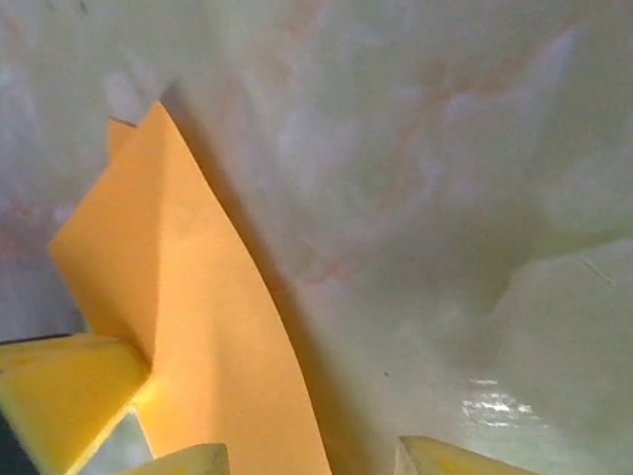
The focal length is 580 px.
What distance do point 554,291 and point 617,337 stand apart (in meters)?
0.011

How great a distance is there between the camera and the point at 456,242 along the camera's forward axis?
0.097 m

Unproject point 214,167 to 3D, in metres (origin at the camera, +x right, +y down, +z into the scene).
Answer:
(-0.023, -0.016, 0.130)

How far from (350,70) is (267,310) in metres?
0.059

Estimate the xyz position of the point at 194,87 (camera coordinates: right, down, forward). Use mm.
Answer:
(-27, -33, 127)

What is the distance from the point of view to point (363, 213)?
0.108 meters

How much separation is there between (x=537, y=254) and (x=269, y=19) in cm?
6.4

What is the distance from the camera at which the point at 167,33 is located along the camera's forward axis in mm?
127

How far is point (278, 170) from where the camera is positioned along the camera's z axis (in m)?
0.118

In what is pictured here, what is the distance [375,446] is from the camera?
0.409 ft

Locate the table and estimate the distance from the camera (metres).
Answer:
[496,403], 0.102 metres

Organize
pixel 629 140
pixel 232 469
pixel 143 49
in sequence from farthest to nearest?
pixel 232 469, pixel 143 49, pixel 629 140

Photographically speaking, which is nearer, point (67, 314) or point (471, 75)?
point (471, 75)

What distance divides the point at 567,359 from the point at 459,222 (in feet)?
0.089

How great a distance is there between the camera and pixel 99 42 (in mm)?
144

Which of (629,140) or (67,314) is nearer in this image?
(629,140)

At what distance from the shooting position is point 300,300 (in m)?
0.126

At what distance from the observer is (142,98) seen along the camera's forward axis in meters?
0.140
